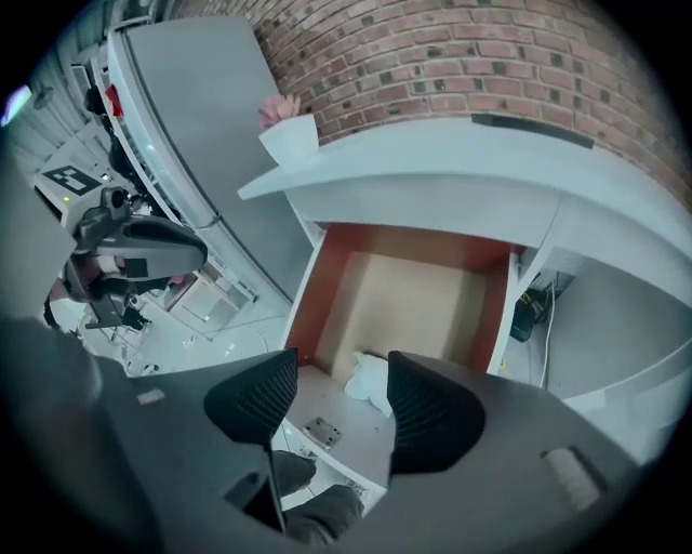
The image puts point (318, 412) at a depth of 196 mm.
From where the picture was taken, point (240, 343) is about 952 mm away.
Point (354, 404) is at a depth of 235 mm.
